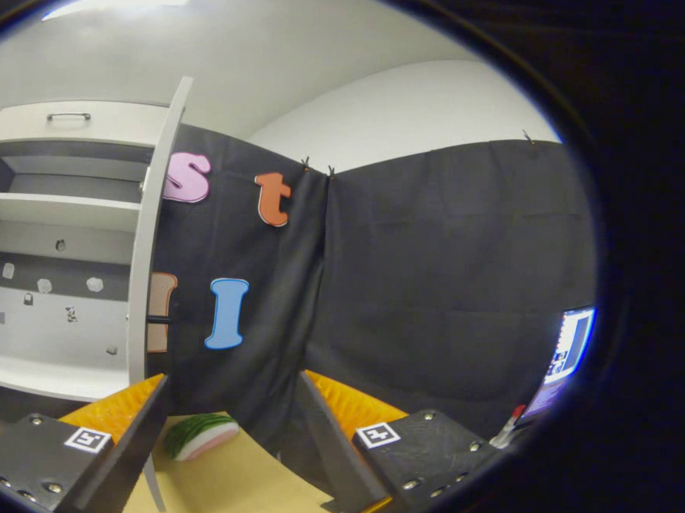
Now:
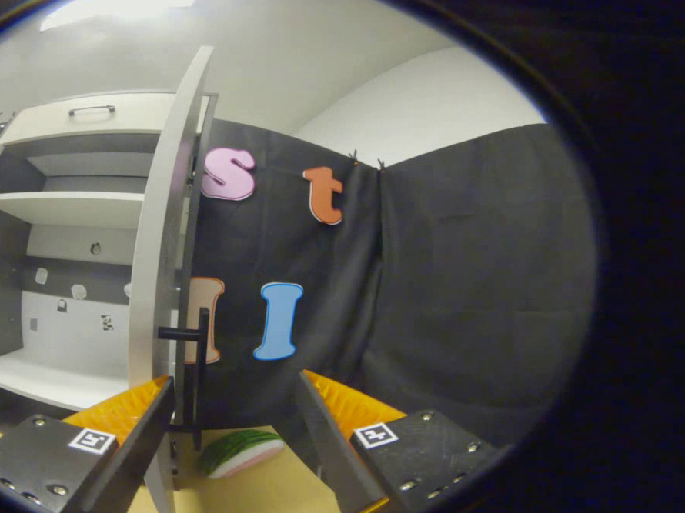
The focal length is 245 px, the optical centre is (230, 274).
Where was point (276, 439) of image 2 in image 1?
[230, 422]
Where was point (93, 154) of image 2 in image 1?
[65, 156]
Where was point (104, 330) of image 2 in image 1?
[68, 322]
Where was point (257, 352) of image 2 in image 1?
[207, 342]
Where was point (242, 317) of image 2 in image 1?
[193, 309]
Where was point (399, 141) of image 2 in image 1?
[349, 150]
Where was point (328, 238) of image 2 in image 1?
[274, 238]
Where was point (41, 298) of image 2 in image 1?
[8, 291]
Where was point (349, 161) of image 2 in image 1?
[301, 168]
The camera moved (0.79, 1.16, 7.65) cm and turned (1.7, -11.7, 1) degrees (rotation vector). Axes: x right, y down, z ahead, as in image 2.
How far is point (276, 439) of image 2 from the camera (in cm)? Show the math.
In image 1: (230, 422)
Lens distortion: too large to triangulate
Depth ≈ 63.4 cm
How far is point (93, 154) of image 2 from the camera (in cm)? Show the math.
In image 1: (65, 156)
Lens distortion: too large to triangulate
Depth ≈ 44.8 cm
